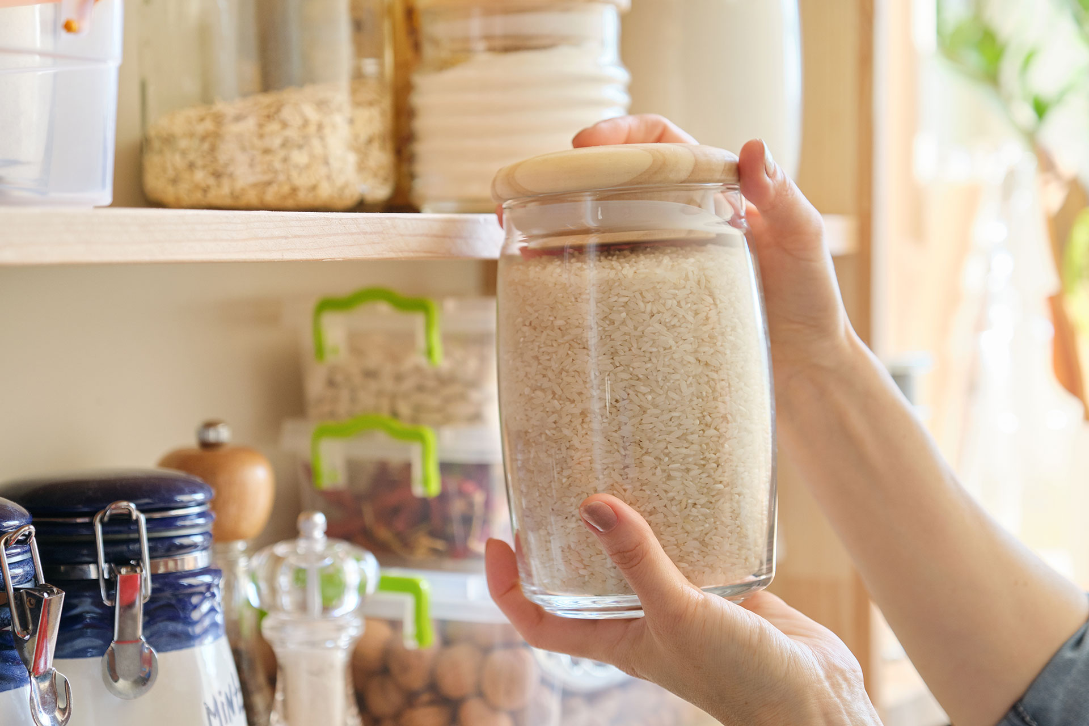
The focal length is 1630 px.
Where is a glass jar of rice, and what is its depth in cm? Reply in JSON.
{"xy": [633, 369], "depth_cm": 64.8}
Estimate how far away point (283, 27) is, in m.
0.77
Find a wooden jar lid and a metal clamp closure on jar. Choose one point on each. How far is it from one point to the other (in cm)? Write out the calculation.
Wooden jar lid: at (615, 170), depth ~ 64.8 cm
Metal clamp closure on jar: at (126, 613), depth ~ 67.9 cm
Gap across the image ~ 27.1 cm
Depth gap = 67.9 - 64.8 = 3.1 cm
Total distance = sqrt(gap across the image**2 + depth gap**2) = sqrt(27.1**2 + 3.1**2) = 27.3 cm
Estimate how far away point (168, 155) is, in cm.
74.2
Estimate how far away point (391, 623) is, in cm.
90.1
